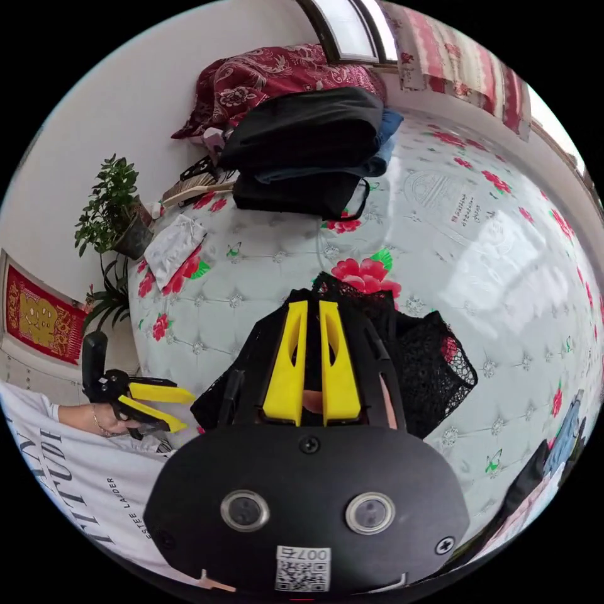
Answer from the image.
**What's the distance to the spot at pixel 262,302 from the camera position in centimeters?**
36.4cm

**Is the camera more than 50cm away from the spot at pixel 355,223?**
No

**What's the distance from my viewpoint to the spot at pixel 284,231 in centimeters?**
42.1cm

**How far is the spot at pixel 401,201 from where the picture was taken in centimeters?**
37.4cm

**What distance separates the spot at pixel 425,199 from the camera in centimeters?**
36.0cm

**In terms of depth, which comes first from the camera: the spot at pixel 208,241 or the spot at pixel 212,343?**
The spot at pixel 212,343

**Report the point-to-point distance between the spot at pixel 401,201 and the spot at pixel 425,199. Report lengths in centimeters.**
7.9cm

